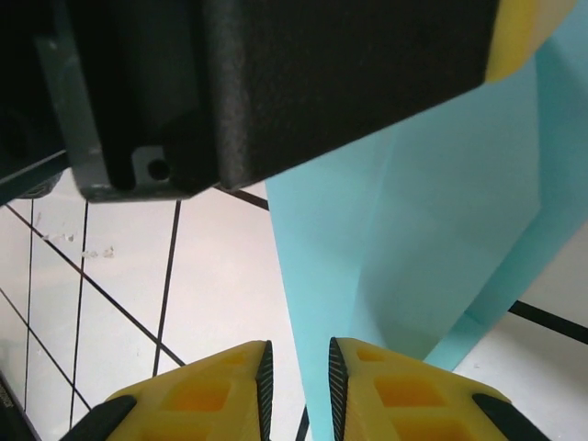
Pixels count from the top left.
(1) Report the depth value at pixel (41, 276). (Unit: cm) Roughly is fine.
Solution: About 31cm from the camera.
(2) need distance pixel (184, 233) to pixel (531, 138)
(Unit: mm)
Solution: ~151mm
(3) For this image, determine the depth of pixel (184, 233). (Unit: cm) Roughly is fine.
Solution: 18cm or so.
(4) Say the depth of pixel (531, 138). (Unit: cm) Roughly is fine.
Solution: It's roughly 9cm from the lens.
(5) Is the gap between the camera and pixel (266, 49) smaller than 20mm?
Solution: no
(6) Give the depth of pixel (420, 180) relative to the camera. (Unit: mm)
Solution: Close to 111mm.
